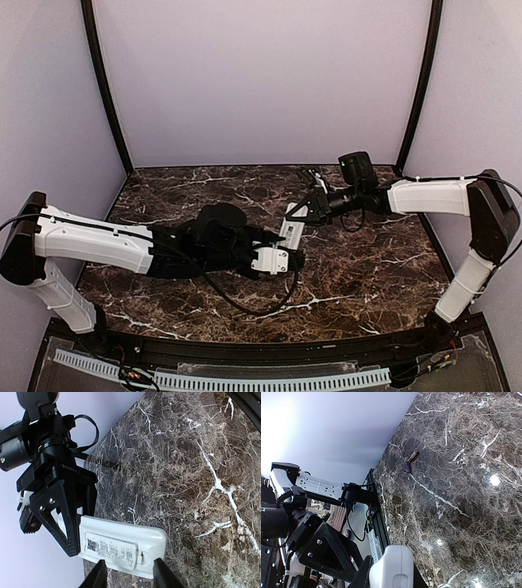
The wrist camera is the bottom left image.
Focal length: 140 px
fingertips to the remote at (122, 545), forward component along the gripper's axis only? Roughly 0.8 inches.
